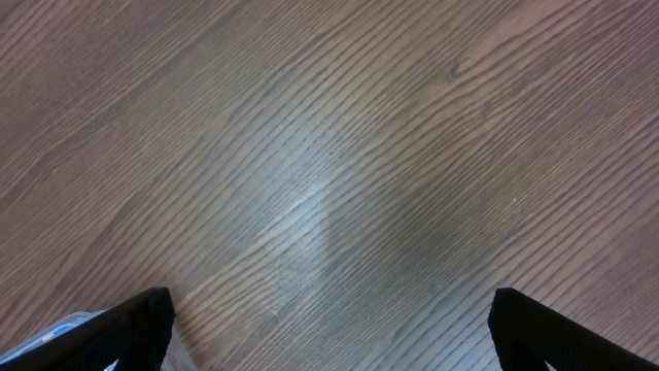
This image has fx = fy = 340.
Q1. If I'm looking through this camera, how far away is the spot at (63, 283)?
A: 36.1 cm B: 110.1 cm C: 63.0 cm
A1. A: 36.1 cm

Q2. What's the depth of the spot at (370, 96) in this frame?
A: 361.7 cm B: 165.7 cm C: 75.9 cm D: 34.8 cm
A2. D: 34.8 cm

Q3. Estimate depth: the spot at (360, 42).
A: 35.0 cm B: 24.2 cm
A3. A: 35.0 cm

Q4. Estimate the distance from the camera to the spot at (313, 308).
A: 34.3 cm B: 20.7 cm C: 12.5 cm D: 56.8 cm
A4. A: 34.3 cm

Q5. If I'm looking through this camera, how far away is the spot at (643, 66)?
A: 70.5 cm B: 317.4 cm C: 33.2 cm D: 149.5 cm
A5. C: 33.2 cm

